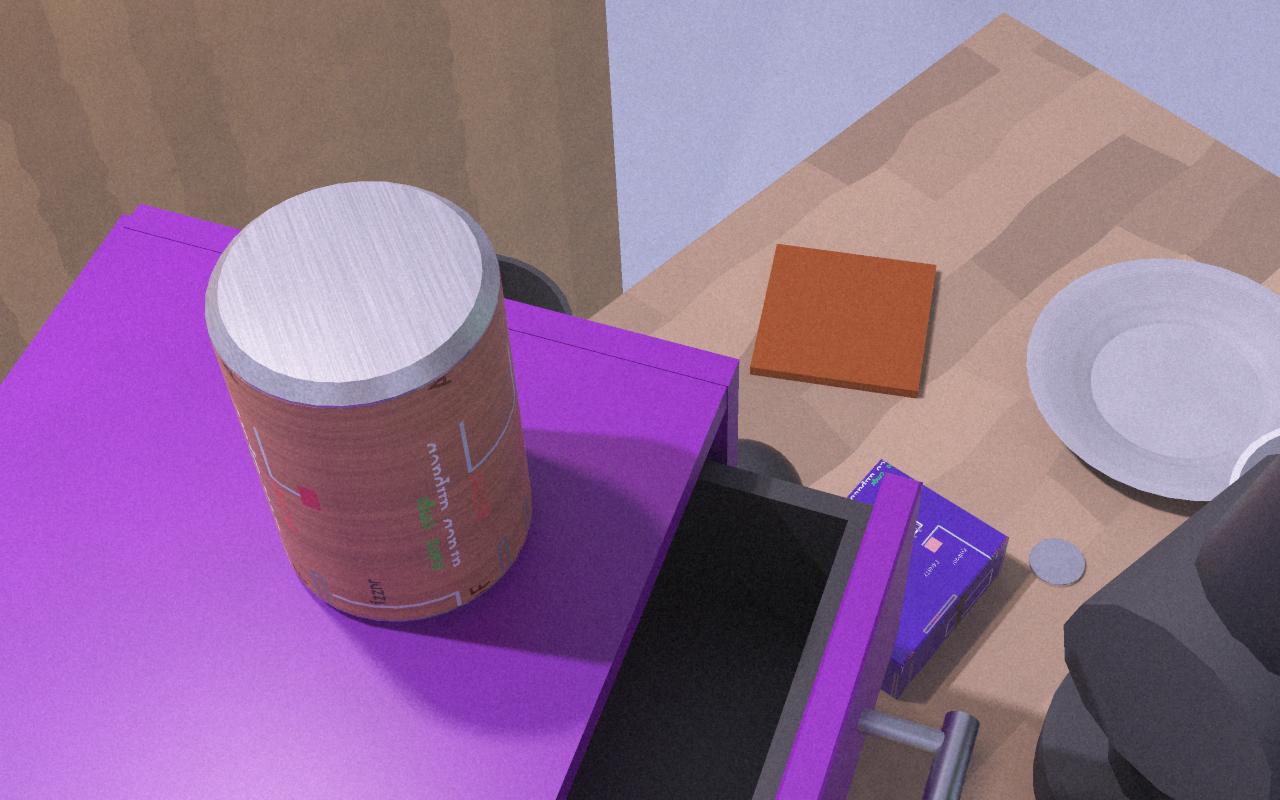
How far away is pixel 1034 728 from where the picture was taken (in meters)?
0.739

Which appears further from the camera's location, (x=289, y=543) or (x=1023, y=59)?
(x=1023, y=59)

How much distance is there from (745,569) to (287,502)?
0.191m

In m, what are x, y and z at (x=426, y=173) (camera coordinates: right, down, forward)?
(-0.156, -0.165, 1.308)

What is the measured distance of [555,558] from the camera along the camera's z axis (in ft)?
1.721

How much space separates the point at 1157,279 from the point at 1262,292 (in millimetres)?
49

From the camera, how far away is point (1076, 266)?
888 millimetres

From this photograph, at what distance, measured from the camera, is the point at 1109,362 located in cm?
84.7

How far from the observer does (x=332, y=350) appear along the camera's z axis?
0.433m

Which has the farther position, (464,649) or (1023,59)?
(1023,59)

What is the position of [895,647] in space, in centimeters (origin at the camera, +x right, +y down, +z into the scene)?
(10.4, 10.1, 73.0)

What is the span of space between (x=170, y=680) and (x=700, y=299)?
432mm

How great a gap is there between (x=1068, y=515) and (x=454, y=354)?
44.0 cm

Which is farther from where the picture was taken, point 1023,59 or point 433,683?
point 1023,59

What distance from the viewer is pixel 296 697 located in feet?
1.640

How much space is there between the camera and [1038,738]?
0.726 meters

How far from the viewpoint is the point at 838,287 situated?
87.8 centimetres
